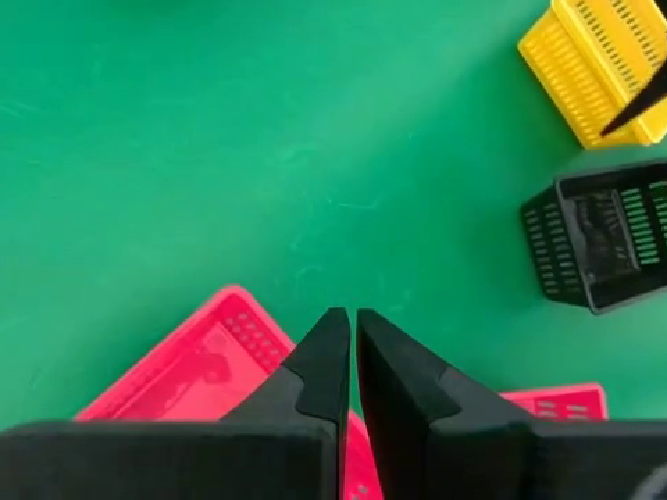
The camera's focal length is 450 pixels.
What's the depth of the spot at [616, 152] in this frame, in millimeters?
around 482 mm
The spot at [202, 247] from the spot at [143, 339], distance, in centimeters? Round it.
around 7 cm
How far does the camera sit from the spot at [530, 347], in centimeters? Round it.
around 40 cm
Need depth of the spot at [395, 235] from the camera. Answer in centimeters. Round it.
around 36 cm
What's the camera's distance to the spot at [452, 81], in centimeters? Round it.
around 41 cm
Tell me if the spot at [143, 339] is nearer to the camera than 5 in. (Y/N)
N
